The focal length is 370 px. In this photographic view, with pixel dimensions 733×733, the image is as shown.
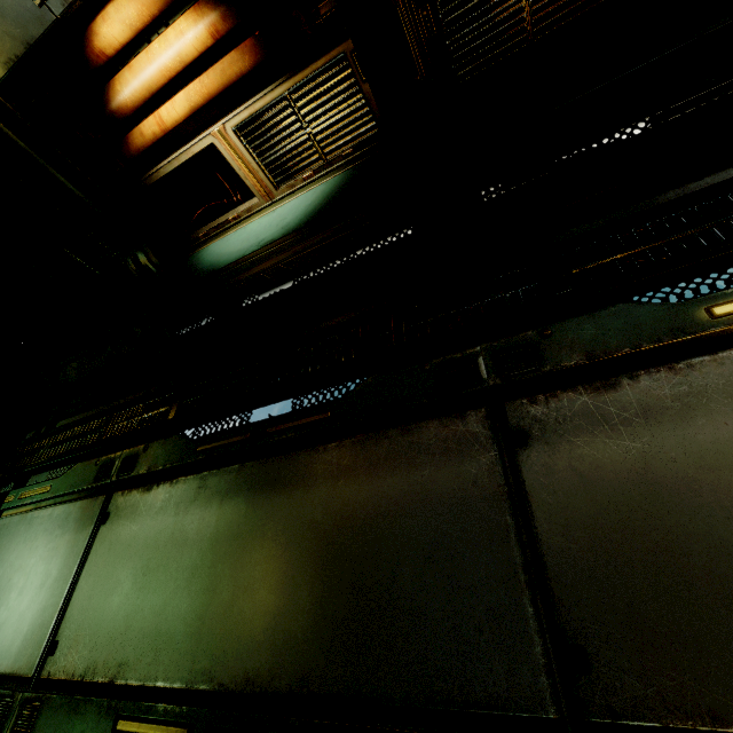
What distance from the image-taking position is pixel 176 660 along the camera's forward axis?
7.35 feet

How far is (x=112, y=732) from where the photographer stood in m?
2.14

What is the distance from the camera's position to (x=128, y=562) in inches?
113

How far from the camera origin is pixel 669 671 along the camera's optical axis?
1.31 metres

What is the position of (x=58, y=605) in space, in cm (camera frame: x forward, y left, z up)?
(300, 252, -195)

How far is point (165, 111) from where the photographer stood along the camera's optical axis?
358 cm

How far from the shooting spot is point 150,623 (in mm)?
2477

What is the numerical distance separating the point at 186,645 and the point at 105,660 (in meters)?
0.74

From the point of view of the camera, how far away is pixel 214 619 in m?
2.27

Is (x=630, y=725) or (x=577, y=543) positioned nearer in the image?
(x=630, y=725)

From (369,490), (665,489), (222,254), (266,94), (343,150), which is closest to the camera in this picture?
(665,489)

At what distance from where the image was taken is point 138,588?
270 cm

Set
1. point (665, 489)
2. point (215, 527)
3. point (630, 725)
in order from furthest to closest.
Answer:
point (215, 527)
point (665, 489)
point (630, 725)

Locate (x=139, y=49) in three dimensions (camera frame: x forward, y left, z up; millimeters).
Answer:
(3285, 2038, 2839)

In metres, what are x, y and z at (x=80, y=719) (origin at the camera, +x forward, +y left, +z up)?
(2.28, 1.78, -2.20)

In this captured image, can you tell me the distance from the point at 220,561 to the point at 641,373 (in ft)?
9.12

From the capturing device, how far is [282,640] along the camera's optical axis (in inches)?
79.0

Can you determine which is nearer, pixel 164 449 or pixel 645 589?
pixel 645 589

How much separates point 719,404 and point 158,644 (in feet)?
11.2

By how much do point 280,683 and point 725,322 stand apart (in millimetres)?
2870

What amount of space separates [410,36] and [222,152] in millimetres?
2108

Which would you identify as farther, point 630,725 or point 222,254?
point 222,254

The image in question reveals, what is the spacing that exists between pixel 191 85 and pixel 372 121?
1.72m
